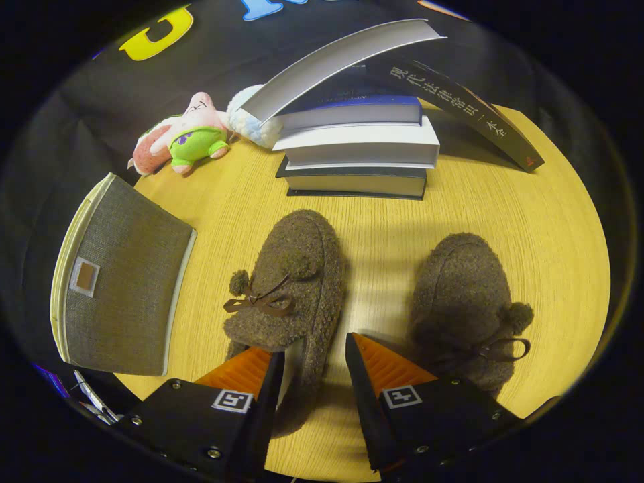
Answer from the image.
<question>Tell me how far into the scene pixel (151, 306) sits, measured from the camera. No need to be exact.</question>
<answer>8 inches</answer>
<question>Who is nearer to the camera, pixel (456, 265) or pixel (478, 211)?</question>
<answer>pixel (456, 265)</answer>
<question>Let me know the depth of pixel (417, 299). No need to be exact.</question>
<answer>6 inches</answer>
<question>What distance separates pixel (408, 233) from the camera? No need to be exact.</question>
<answer>8 inches</answer>
